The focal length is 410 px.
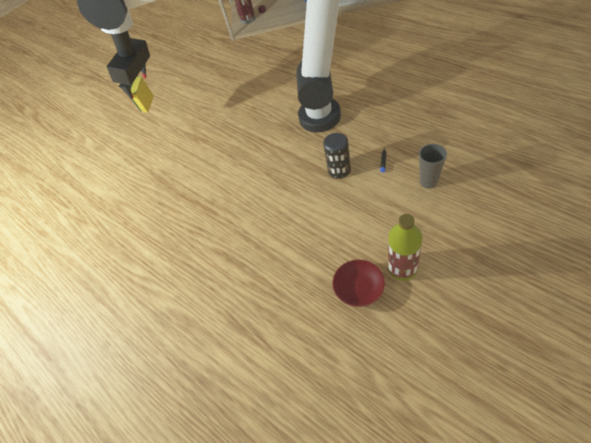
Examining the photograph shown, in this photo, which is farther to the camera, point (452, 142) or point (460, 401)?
point (452, 142)

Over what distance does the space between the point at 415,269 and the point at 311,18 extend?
2.166ft

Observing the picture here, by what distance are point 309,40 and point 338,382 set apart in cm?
83.4

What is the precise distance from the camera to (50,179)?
1.380 meters

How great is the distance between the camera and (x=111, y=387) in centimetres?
93.9

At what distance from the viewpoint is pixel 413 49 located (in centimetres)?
142.3

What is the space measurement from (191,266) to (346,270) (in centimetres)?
40.9

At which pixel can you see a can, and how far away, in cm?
(337, 155), 107.7 cm

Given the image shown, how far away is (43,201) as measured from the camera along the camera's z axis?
4.350ft

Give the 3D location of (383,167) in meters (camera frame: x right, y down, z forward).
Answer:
(0.243, -0.151, 1.139)

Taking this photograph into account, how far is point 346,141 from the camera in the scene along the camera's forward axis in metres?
1.071

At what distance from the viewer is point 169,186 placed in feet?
4.142

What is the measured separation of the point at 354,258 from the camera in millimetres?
1012

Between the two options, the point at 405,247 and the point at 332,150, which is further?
the point at 332,150

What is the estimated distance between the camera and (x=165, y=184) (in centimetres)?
126.9

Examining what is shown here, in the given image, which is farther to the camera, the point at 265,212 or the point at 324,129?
the point at 324,129

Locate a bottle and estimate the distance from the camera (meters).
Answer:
[404, 249], 0.840 meters

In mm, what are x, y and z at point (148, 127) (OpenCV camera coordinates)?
(-516, -331, 1441)

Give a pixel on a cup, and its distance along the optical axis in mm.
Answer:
[431,169], 1014 mm

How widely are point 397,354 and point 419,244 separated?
23.8cm

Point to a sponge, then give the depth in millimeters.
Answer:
[142, 94], 1187 millimeters
